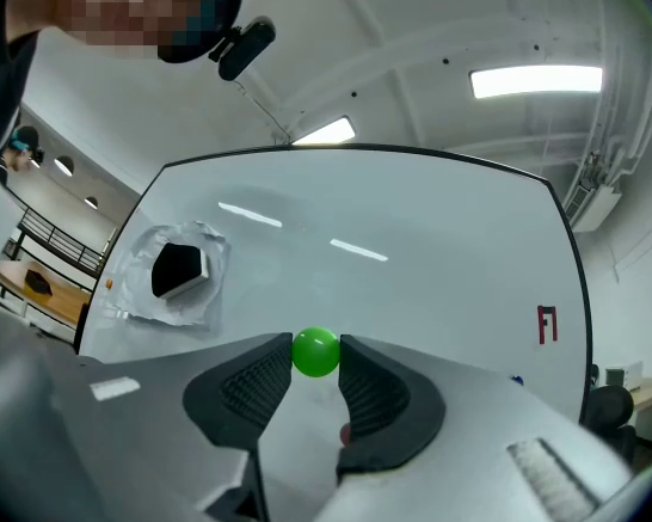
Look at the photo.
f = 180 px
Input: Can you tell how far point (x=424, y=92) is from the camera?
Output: ~53 inches.
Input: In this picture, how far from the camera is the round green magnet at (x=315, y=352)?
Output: ~4 inches.
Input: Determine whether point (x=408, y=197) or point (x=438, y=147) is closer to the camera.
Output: Point (x=408, y=197).
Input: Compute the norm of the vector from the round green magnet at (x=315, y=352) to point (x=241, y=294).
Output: ~7 inches.
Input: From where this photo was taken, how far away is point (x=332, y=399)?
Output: ~7 inches.
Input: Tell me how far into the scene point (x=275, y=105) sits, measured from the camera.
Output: ~73 inches.
